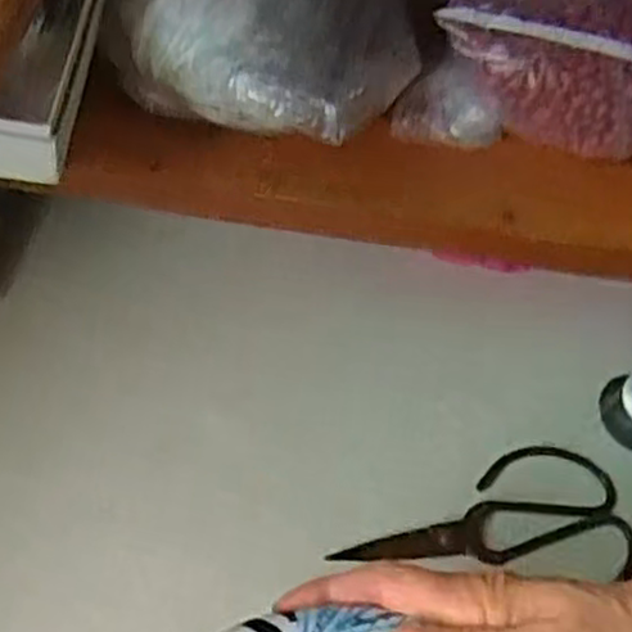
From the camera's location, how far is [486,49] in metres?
0.514

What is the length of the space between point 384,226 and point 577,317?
0.220 m

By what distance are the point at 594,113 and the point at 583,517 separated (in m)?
0.265

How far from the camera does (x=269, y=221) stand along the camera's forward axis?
21.98 inches

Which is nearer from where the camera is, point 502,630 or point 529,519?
point 502,630

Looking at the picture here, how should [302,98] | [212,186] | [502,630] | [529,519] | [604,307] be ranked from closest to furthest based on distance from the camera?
[502,630], [302,98], [212,186], [529,519], [604,307]

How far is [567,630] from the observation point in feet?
1.256

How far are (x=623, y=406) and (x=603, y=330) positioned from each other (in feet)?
0.230

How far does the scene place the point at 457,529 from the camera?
0.594 m

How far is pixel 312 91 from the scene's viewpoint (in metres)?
0.477

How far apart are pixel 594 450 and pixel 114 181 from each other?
14.97 inches

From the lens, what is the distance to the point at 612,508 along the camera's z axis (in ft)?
2.020

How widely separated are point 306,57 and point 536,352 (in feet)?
1.038

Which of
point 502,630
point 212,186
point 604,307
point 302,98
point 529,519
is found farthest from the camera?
point 604,307

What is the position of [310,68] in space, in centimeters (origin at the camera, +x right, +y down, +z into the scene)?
(-0.3, -14.2, 48.4)

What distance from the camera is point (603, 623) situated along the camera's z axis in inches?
15.12

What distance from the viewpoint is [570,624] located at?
0.383m

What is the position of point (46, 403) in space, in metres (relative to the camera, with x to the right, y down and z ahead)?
(-0.197, 0.061, 0.652)

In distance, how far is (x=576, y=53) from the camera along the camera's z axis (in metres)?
0.513

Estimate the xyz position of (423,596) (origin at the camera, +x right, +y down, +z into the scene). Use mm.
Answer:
(46, 118, 408)

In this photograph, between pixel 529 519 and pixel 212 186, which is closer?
pixel 212 186

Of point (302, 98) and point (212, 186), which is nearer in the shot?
point (302, 98)

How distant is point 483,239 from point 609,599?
8.82 inches
